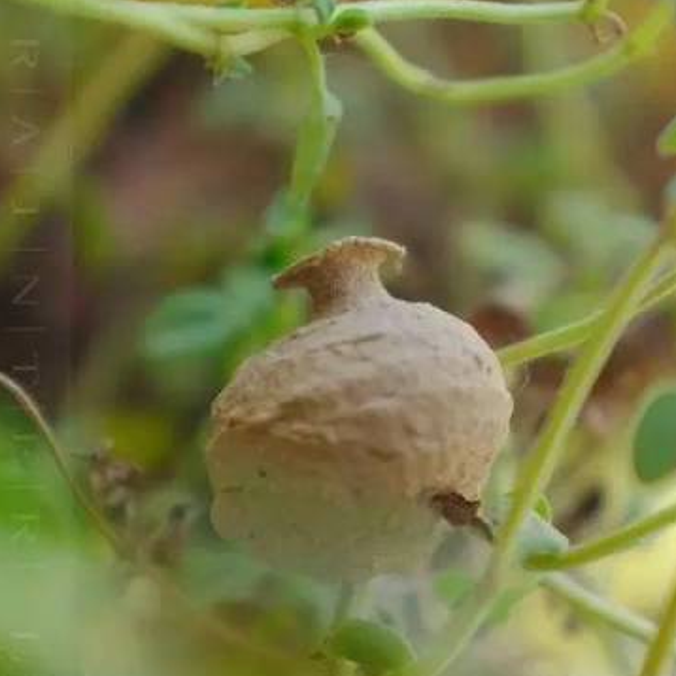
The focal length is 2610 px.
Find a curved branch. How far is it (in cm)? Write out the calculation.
Position in the image: (523, 80)
Opposite edges: (388, 76), (652, 50)
Size in the image = √((652 - 388)² + (76 - 50)²) = 265 px
Physical size ≈ 1.3 cm
Depth = focal length × physical size / size in the image = 2610 × 1.3 / 265 = 12.8 cm
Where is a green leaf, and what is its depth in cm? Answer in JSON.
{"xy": [206, 318], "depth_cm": 14.1}
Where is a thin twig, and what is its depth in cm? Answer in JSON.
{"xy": [527, 484], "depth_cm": 11.5}
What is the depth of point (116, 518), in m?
0.130
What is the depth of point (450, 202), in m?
0.181
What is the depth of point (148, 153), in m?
0.169
